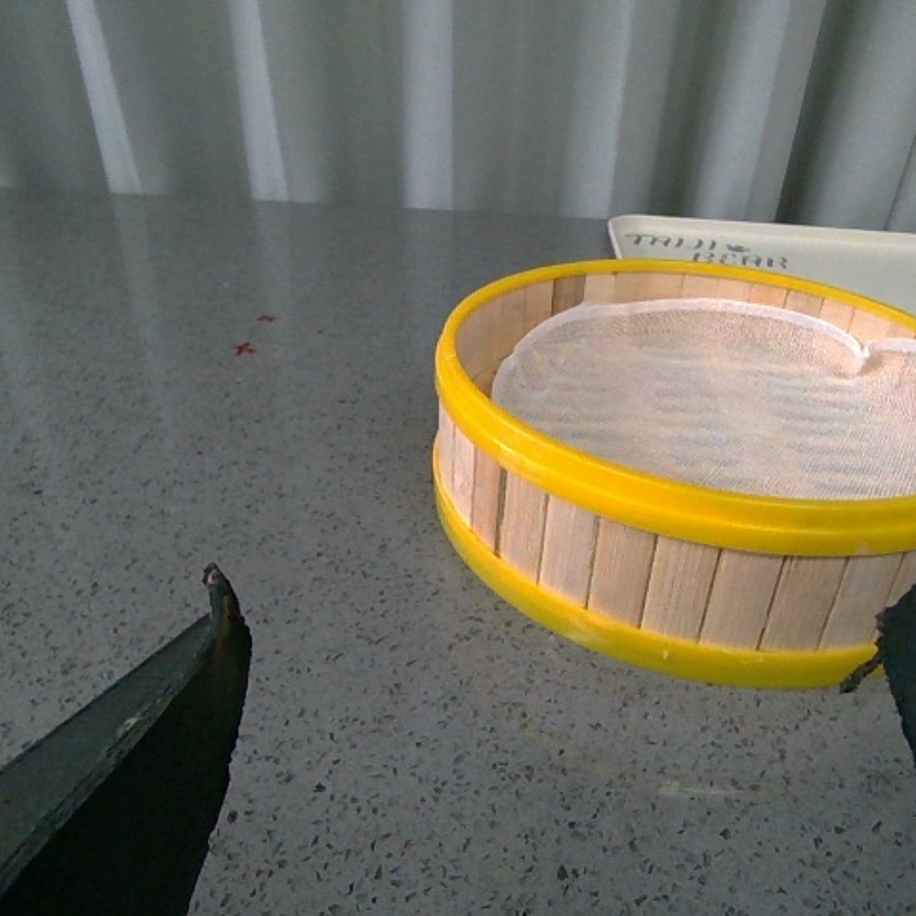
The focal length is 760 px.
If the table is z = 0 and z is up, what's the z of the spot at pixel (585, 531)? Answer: 1.7 inches
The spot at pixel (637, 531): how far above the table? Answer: 2.0 inches
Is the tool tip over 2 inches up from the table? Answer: yes
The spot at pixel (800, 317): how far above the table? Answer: 2.1 inches
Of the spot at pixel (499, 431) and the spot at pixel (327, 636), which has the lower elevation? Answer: the spot at pixel (327, 636)
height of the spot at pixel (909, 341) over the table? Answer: 2.3 inches
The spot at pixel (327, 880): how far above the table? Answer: 0.0 inches
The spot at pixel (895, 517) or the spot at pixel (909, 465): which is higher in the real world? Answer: the spot at pixel (895, 517)
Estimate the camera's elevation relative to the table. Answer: 6.9 inches
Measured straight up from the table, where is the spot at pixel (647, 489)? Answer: 2.5 inches
